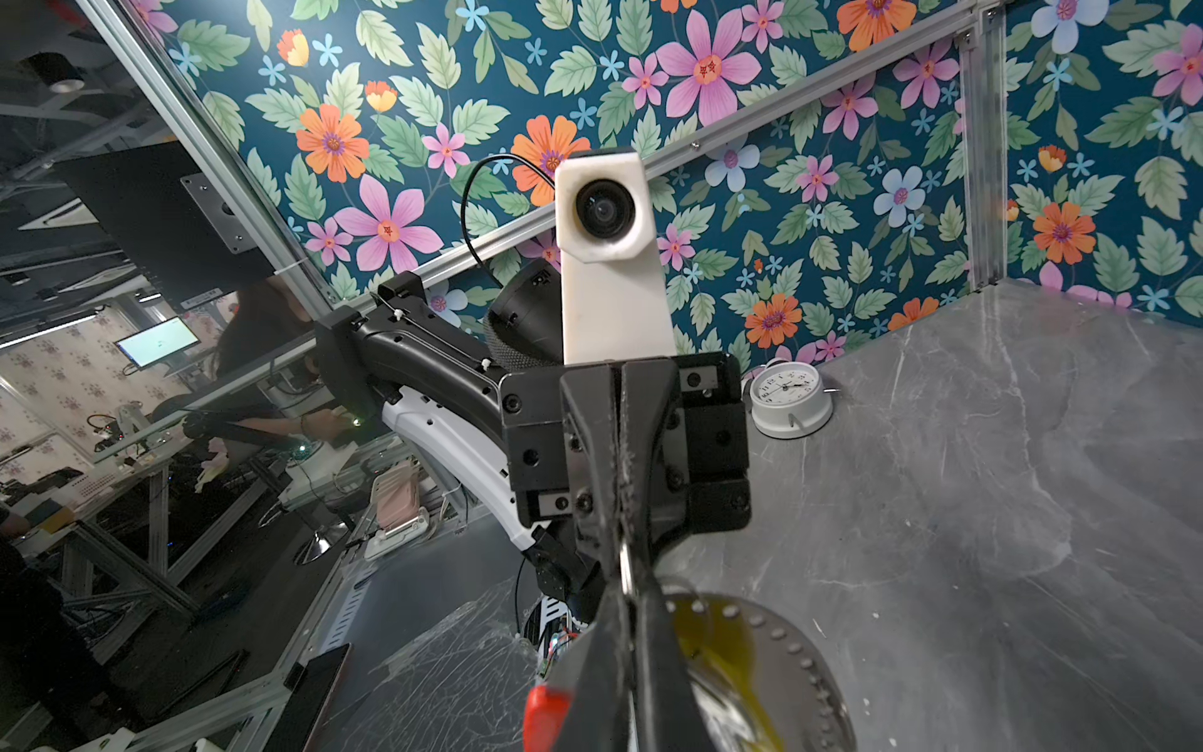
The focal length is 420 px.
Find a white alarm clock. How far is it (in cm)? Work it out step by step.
Location: (791, 403)
Endpoints: (784, 362), (796, 437)
Size in pixels = √((796 − 784)² + (437 − 362)²) = 76 px
Physical size ≈ 11.6 cm
Distance from the camera = focal length × physical size / size in pixels = 420 × 11.6 / 76 = 64.1 cm
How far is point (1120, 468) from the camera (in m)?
0.40
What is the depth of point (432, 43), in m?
0.55
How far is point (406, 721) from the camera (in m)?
0.48
